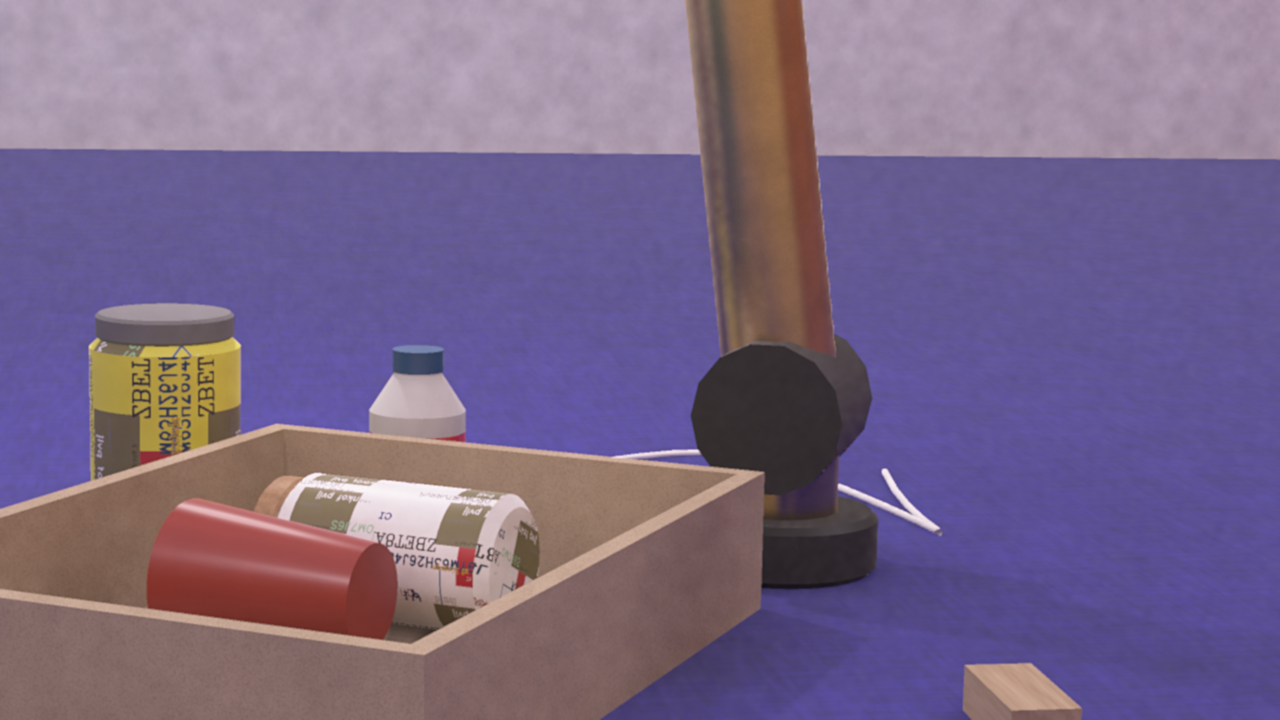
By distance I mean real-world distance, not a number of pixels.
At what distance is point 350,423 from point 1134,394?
0.668 metres

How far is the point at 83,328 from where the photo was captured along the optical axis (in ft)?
7.537

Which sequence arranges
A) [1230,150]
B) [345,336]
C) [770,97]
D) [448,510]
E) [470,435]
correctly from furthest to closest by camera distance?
[1230,150], [345,336], [470,435], [770,97], [448,510]

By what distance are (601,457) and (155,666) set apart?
39.8 centimetres

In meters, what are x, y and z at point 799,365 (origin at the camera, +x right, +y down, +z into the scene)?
(0.088, 0.003, 1.344)

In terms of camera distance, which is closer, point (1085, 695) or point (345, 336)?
point (1085, 695)

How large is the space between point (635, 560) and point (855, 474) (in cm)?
56.7

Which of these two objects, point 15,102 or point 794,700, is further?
point 15,102

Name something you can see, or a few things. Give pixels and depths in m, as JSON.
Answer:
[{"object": "cup", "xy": [270, 572], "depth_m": 1.150}]

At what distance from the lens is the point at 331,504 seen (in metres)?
1.241

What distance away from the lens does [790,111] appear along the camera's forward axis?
135.1cm

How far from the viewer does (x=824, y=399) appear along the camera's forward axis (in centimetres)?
134.2

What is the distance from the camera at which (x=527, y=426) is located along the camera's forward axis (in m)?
1.841

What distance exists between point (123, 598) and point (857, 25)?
3.748 m

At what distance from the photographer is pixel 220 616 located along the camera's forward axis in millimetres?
1158

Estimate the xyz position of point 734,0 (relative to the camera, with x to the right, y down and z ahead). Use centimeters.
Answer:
(5.2, -19.8, 133.9)

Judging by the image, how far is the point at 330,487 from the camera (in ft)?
4.107

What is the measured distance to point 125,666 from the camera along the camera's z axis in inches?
39.06
